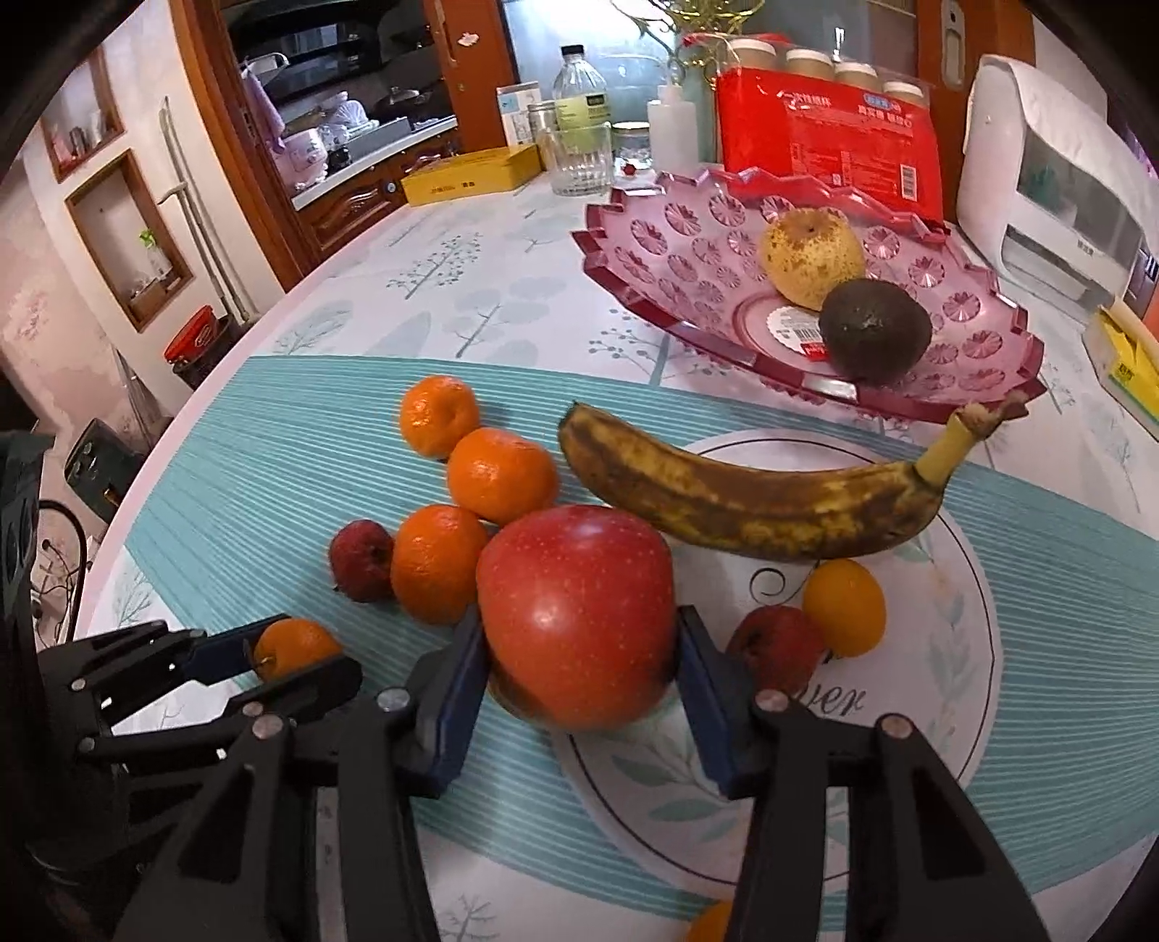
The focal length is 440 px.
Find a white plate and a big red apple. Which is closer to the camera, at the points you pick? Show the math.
White plate: pixel (935, 669), depth ≈ 12.7 cm
Big red apple: pixel (577, 600), depth ≈ 9.8 cm
Compare the depths: 9.8 < 12.7
Answer: big red apple
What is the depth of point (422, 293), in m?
0.332
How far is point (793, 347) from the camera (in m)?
0.230
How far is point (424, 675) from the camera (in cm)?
8.7
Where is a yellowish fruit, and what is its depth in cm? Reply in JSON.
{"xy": [842, 600], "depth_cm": 12.7}
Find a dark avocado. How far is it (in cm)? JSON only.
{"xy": [875, 332], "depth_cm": 18.0}
